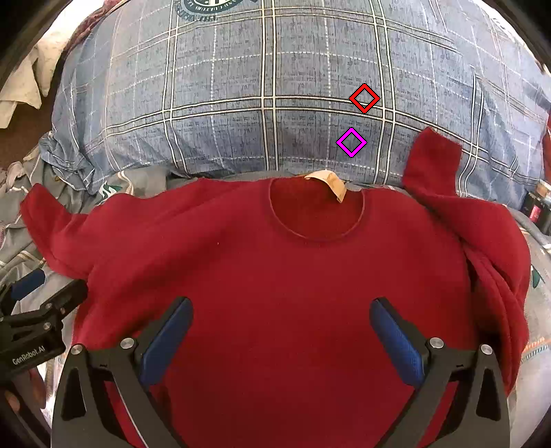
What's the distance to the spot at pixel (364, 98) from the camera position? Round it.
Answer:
21 centimeters
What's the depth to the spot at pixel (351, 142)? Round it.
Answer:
25 centimeters
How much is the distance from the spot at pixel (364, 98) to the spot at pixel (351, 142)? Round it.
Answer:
6 centimeters
